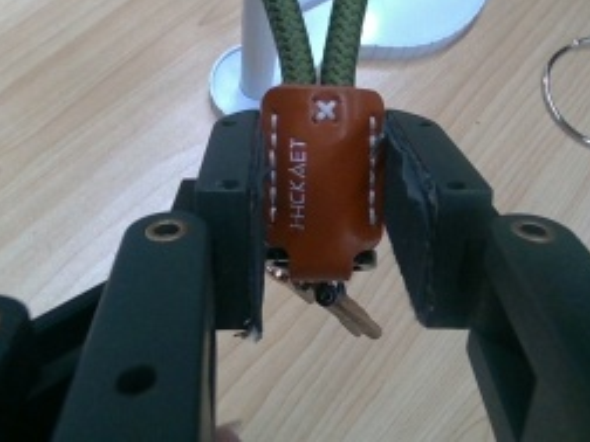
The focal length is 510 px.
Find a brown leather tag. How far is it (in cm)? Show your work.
Position in the image: (321, 120)
Edge pixels: (321, 87), (321, 279)
Span in pixels = 279 - 87 = 192 px
Actual span ≈ 3.8 cm
Distance = focal length · actual span / span in pixels = 510 · 3.8 / 192 = 10.1 cm
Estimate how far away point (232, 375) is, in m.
0.272
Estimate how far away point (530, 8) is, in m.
0.377
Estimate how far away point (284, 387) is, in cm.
27.4
